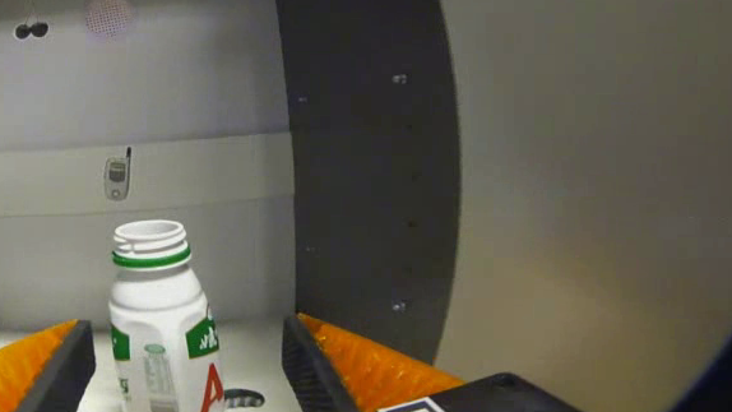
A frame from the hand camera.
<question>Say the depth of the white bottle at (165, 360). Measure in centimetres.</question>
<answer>~16.8 cm</answer>
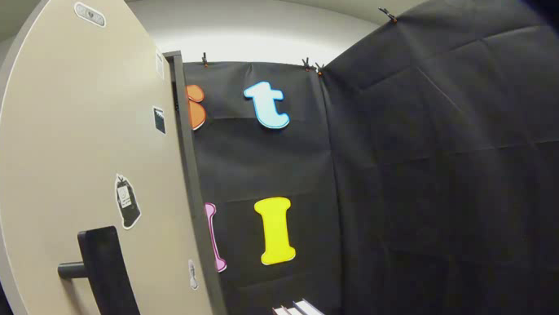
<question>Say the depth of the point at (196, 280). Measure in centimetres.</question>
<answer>~33.7 cm</answer>
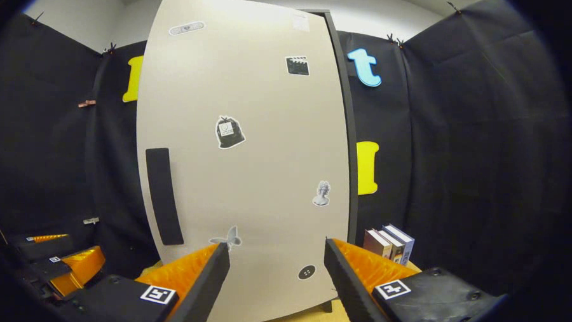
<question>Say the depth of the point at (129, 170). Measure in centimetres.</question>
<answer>~72.3 cm</answer>
